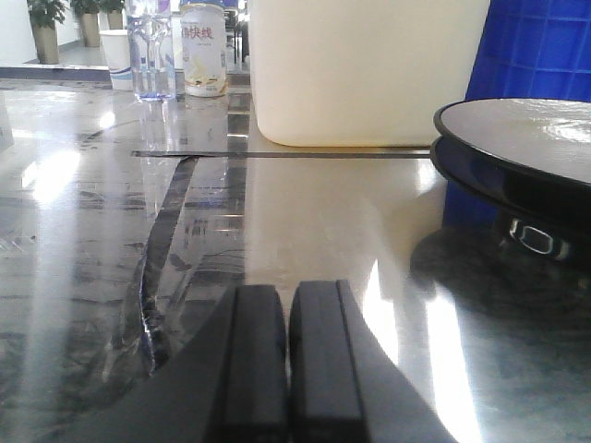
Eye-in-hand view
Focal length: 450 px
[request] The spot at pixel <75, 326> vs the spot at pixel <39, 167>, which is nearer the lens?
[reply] The spot at pixel <75, 326> is nearer the lens.
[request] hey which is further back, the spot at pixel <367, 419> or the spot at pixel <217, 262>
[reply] That's the spot at pixel <217, 262>.
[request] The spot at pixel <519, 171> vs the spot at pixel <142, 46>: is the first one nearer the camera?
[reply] Yep
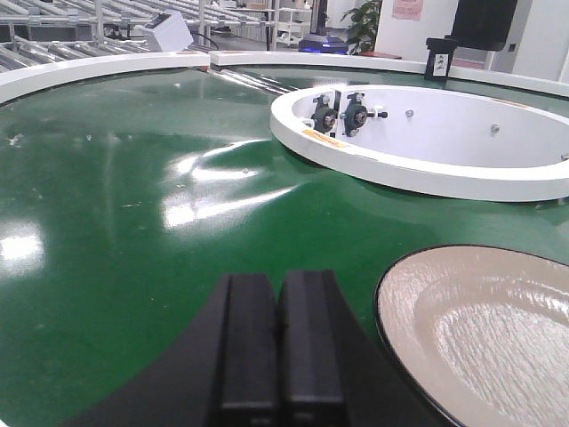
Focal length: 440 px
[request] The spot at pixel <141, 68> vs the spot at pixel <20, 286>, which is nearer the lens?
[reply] The spot at pixel <20, 286> is nearer the lens.
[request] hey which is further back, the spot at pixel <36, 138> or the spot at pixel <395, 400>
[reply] That's the spot at pixel <36, 138>.
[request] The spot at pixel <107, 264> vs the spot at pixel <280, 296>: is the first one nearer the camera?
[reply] Nope
